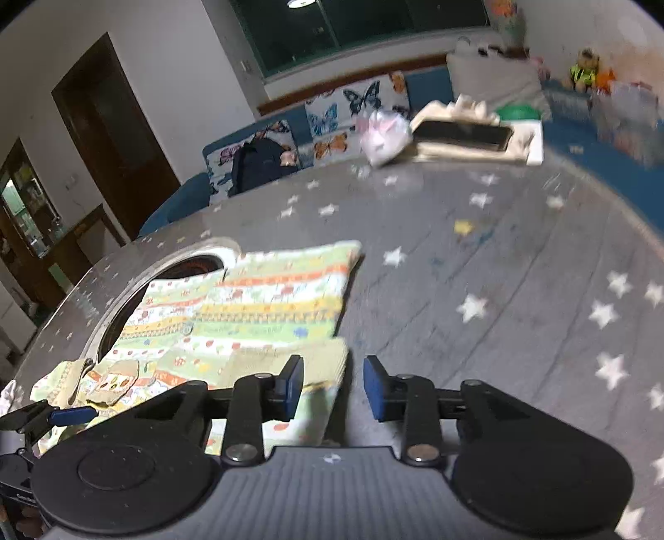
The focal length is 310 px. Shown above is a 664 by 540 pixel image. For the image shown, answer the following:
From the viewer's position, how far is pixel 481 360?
0.173m

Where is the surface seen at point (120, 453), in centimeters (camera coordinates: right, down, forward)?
(-4.3, 3.4, 4.5)

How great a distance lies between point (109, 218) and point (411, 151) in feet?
9.671

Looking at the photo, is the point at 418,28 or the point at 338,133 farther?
the point at 418,28

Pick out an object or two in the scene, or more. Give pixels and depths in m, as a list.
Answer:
- brown door (111, 124): 1.991 m

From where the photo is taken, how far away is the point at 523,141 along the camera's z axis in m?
0.351

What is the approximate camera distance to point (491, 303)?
201 mm

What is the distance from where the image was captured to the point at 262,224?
1.466 feet

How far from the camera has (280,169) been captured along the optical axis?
4.633 ft

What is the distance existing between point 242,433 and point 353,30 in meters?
2.833

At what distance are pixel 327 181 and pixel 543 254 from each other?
368 millimetres

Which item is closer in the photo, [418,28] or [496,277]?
[496,277]

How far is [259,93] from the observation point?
200.8 centimetres

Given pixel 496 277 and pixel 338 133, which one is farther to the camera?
pixel 338 133

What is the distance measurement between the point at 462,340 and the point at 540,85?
1981 mm

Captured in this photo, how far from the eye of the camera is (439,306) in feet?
0.717

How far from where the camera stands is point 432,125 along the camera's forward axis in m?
0.452

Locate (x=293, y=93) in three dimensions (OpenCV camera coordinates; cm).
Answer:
(-27.3, -141.1, 192.1)
